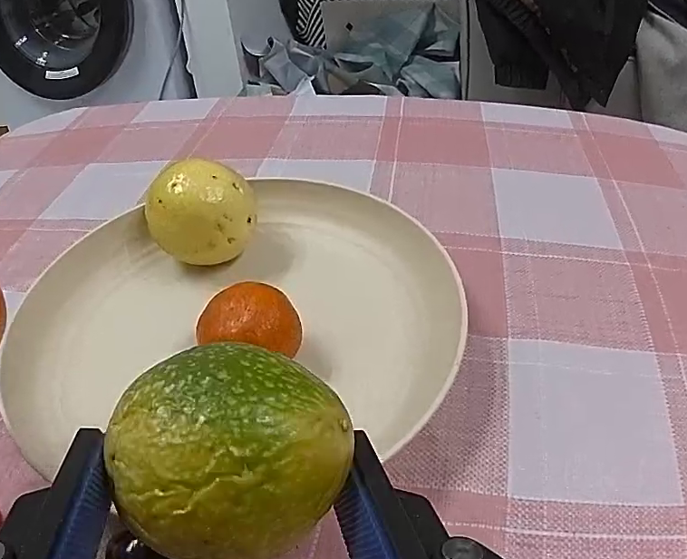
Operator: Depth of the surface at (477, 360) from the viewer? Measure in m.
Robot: 0.224 meters.
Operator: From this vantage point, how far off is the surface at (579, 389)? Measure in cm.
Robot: 20.9 centimeters.
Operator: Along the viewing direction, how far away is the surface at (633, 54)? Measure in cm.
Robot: 80.7 centimeters.
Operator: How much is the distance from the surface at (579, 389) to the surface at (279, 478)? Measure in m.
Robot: 0.161 meters.
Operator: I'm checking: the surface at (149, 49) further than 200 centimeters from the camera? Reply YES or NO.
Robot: NO.
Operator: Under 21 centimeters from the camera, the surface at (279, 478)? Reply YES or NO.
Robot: YES.
